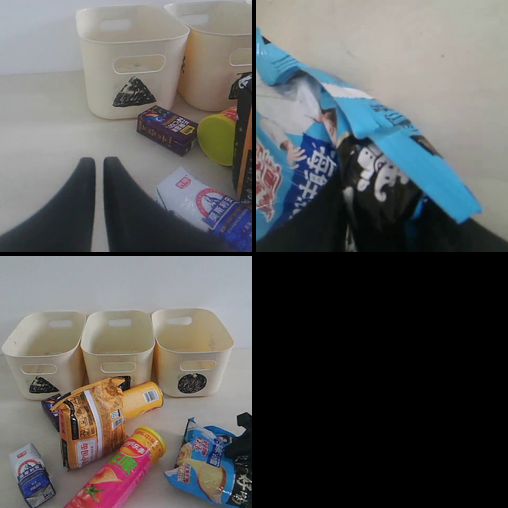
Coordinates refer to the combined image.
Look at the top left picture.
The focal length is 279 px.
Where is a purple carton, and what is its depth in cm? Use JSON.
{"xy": [167, 129], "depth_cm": 40.1}
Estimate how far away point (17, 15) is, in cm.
59.9
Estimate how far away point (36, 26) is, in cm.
61.6
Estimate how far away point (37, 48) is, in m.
0.641
